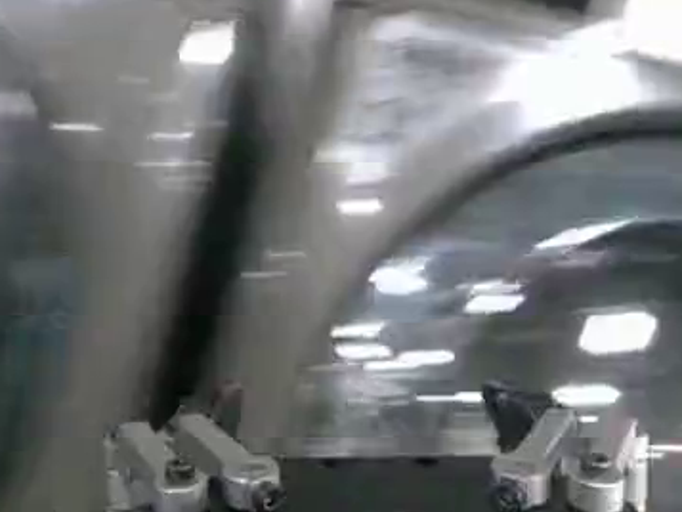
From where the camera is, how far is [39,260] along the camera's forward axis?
50.4cm

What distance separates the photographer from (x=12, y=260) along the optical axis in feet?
1.649

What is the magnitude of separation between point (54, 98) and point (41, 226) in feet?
0.337

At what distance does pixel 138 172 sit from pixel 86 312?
119 millimetres

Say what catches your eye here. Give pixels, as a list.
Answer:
- curved ring (677, 176)

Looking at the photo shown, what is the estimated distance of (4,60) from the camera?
494 millimetres

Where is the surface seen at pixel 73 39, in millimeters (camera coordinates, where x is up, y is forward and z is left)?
(172, 499, 213)

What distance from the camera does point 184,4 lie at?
509 mm

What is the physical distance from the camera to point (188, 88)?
514mm

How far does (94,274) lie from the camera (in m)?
0.505

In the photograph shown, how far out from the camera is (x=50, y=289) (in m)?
0.505

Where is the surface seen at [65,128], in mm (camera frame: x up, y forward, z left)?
(102, 504, 221)

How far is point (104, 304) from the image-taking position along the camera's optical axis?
1.655 ft
